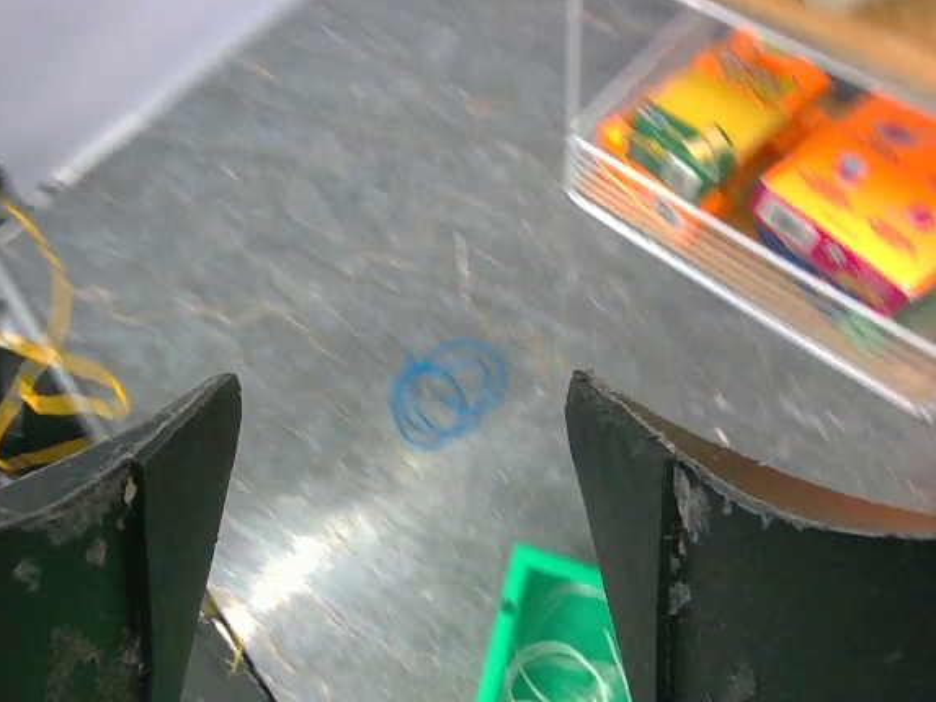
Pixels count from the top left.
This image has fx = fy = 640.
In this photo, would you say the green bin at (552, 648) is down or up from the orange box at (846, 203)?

down

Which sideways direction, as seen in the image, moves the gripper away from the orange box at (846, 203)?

left

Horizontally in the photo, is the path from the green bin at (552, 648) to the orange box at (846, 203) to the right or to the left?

right

